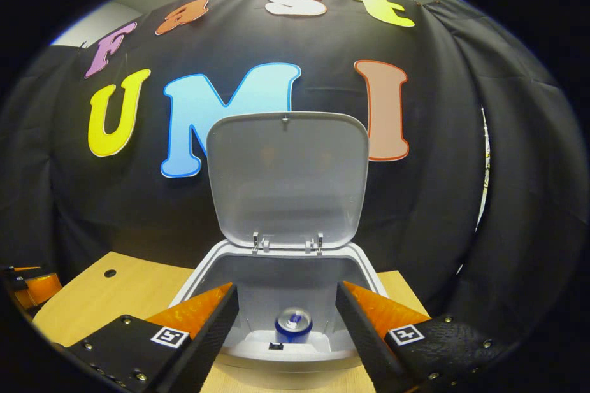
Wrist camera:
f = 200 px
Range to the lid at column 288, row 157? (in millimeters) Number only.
213
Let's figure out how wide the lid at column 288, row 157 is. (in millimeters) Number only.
179
